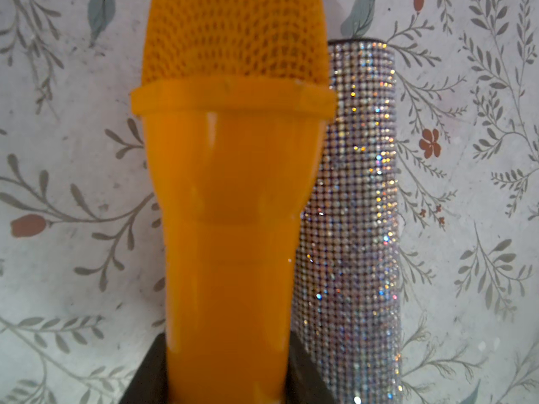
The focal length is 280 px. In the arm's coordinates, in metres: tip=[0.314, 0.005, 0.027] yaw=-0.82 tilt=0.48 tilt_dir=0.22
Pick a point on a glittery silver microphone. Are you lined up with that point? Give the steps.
Glittery silver microphone: at (351, 242)
Spot straight below the gripper: (218, 313)
Error right in the picture: about 0.039 m
Error up in the picture: about 0.032 m
Picture right, in the arm's axes = (cos(yaw), sin(yaw)) = (cos(-0.82), sin(-0.82)) = (0.682, -0.731)
Picture up, in the arm's axes = (-sin(yaw), cos(yaw)) = (0.731, 0.682)
Move = error right * picture right + error up * picture up = 0.039 * (0.682, -0.731) + 0.032 * (0.731, 0.682) = (0.050, -0.007) m
Goal = tip + move = (0.314, 0.005) + (0.050, -0.007) = (0.364, -0.002) m
Distance to move = sqrt(0.050^2 + (-0.007)^2) = 0.050 m
Lined up (within 0.02 m)? 0.050 >= 0.02, so no
